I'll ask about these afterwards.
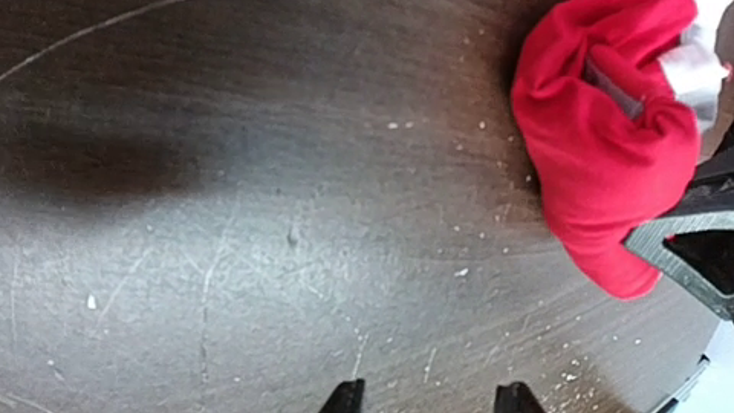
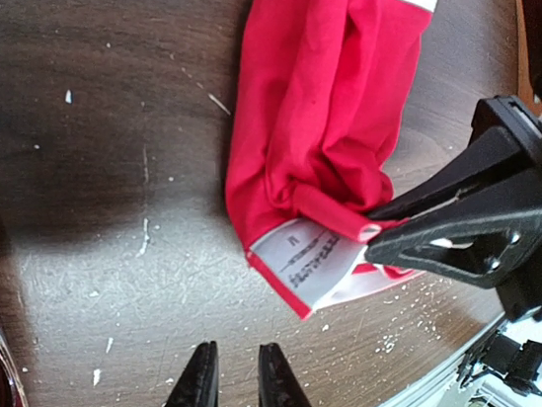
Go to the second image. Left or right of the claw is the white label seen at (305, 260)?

The white label seen at (305, 260) lies to the gripper's right.

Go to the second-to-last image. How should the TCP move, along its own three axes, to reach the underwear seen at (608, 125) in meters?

Relative to the jaws and in their own frame, the underwear seen at (608, 125) is 0.047 m right, 0.033 m up and 0.064 m forward.

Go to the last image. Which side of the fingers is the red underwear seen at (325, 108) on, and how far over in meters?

Taken left-right from the claw, the red underwear seen at (325, 108) is located 0.034 m right.

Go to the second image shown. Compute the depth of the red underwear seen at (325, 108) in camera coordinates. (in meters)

The camera is separated from the red underwear seen at (325, 108) by 0.126 m.

